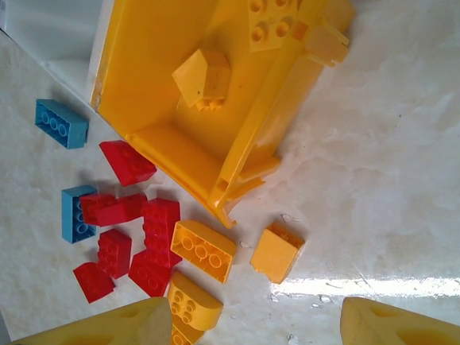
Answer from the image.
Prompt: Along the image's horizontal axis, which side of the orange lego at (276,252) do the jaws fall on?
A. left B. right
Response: A.

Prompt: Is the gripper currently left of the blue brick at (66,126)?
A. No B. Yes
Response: A.

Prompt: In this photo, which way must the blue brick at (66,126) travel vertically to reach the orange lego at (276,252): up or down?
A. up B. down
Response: B.

